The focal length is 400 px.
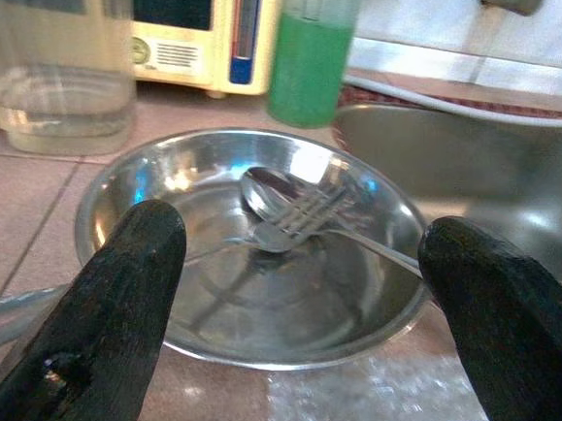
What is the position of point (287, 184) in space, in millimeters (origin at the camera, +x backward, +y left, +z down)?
(-235, -4, -15)

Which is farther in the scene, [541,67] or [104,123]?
[541,67]

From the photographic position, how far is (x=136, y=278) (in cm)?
7.1

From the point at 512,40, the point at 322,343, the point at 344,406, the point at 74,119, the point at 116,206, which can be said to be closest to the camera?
the point at 344,406

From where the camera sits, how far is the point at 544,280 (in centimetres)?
6.9

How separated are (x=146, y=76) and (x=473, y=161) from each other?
0.397 meters

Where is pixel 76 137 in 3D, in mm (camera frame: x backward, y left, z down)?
(-242, 128, -46)

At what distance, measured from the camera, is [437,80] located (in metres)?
0.506

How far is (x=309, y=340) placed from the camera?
0.161 metres

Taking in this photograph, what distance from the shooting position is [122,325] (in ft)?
0.215

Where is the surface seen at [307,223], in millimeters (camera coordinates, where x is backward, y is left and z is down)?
(-216, -14, 7)

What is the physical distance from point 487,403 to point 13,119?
0.864 ft

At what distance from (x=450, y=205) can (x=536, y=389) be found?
1.636 feet

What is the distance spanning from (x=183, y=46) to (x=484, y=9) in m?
0.382

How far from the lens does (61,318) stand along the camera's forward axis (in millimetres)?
61

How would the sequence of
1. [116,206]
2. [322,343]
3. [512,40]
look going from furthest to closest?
[512,40]
[116,206]
[322,343]

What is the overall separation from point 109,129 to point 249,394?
0.194 m

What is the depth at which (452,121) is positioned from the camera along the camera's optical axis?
17.77 inches

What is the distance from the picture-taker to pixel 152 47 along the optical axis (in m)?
0.282

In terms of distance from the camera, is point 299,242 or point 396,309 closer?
point 396,309

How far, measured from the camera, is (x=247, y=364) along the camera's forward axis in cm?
12.2

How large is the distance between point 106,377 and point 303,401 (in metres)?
0.092

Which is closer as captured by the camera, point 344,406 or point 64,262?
point 344,406
